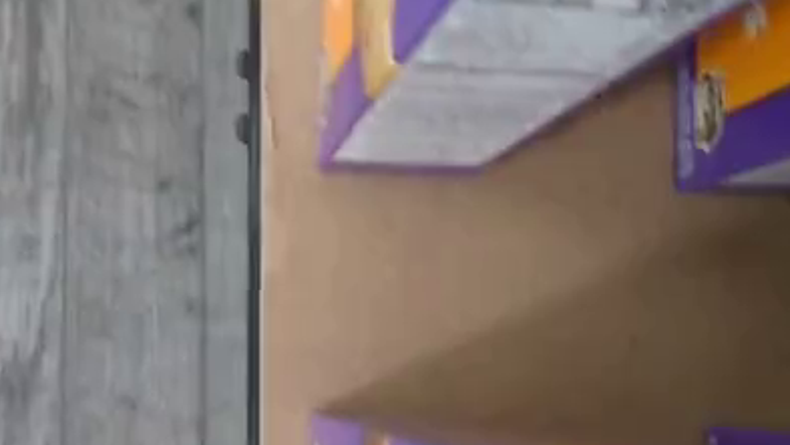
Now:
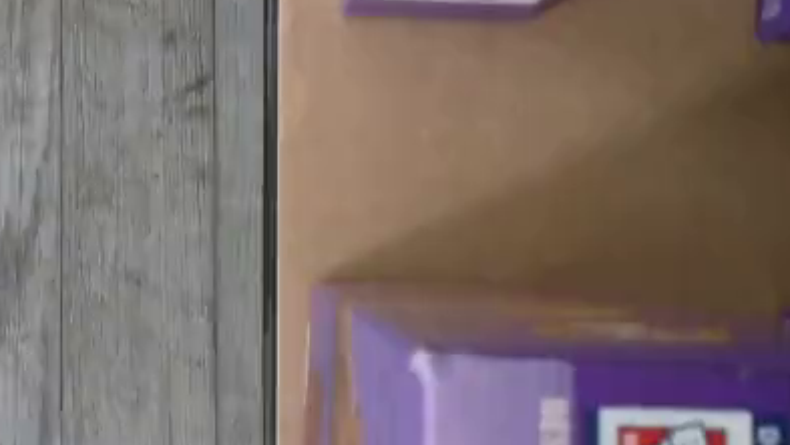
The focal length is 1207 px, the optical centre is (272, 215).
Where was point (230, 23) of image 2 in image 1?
[216, 172]
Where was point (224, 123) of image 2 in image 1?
[210, 260]
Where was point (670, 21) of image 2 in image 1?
[598, 177]
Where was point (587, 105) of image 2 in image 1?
[530, 250]
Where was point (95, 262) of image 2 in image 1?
[94, 388]
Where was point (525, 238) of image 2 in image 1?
[479, 366]
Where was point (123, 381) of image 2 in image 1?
out of view
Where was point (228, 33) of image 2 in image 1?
[214, 181]
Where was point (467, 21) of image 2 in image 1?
[424, 177]
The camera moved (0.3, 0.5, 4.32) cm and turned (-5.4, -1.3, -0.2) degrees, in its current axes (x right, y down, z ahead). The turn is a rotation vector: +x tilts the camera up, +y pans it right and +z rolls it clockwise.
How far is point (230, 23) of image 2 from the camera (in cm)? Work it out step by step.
Match in image 1: (216, 172)
Lens distortion: small
Without the rotation = (216, 172) rotated by (5.4, 1.3, 0.2) degrees = (243, 57)
Parallax in y = 57 − 23 = 34 px
Pixels from centre = 57 − 215 = -158 px
Depth = (focal length × move down − pixels from centre × move ahead) / parallax = (1207 × 0.5 − (-158) × 4.32) / 34 = (603.5 − (-682.56)) / 34 = 1286.06 / 34 = 37.8 cm
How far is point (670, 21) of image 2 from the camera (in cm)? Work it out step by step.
Match in image 1: (598, 177)
Lens distortion: small
Without the rotation = (598, 177) rotated by (5.4, 1.3, 0.2) degrees = (630, 63)
Parallax in y = 63 − 21 = 42 px
Pixels from centre = 63 − 215 = -152 px
Depth = (focal length × move down − pixels from centre × move ahead) / parallax = (1207 × 0.5 − (-152) × 4.32) / 42 = (603.5 − (-656.64)) / 42 = 1260.14 / 42 = 30.0 cm
